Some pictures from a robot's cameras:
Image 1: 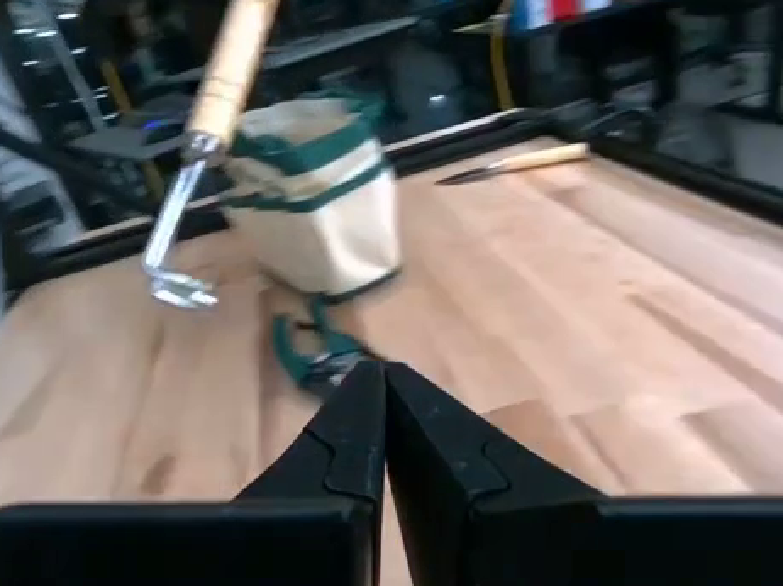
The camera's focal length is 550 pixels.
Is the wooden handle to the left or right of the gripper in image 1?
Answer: left
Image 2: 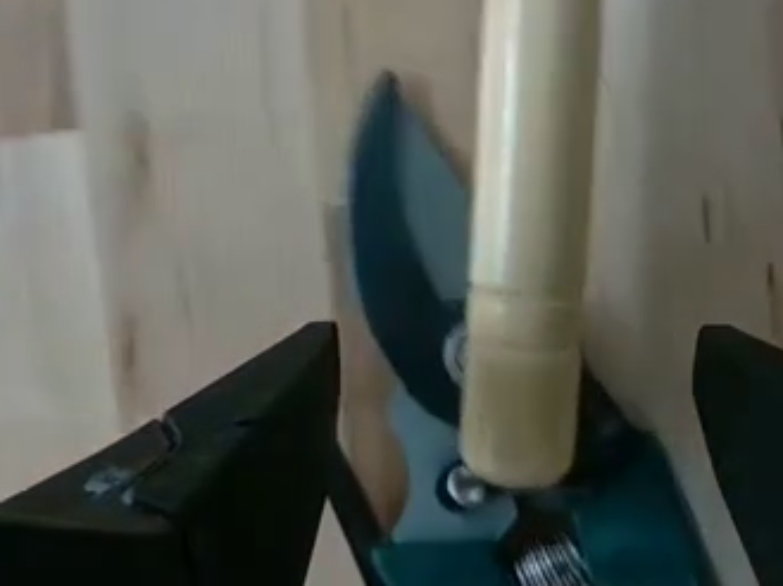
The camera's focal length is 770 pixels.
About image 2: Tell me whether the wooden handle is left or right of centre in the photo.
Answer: right
